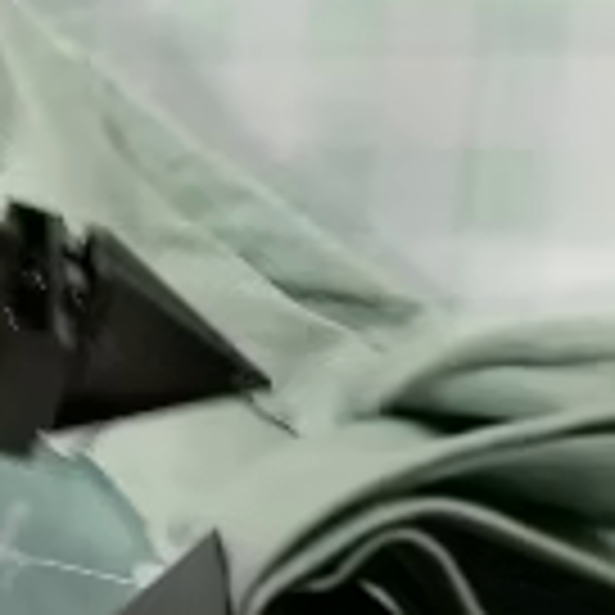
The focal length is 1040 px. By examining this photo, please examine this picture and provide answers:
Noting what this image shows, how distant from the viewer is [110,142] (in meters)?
0.52

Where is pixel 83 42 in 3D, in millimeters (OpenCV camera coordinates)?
(-120, -141, 553)

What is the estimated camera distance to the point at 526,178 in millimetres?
460

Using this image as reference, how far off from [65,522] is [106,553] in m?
0.03

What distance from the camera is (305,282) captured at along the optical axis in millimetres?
485

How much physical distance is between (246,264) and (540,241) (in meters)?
0.14

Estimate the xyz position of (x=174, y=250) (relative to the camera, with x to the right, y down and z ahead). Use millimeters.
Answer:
(-65, -27, 501)

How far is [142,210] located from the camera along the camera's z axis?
51.2cm

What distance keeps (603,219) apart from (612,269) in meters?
0.02

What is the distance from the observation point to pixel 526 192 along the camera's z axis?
18.05 inches

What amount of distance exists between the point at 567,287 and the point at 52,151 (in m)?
0.26

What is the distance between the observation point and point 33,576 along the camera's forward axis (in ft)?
1.70

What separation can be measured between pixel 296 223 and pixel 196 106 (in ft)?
0.29

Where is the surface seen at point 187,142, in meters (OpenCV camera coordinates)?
(-0.060, -0.082, 0.517)

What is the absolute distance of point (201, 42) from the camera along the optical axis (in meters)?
0.53

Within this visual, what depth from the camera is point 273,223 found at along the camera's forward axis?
495 millimetres

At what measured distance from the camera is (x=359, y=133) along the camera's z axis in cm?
49.3

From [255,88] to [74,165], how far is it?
0.10 metres
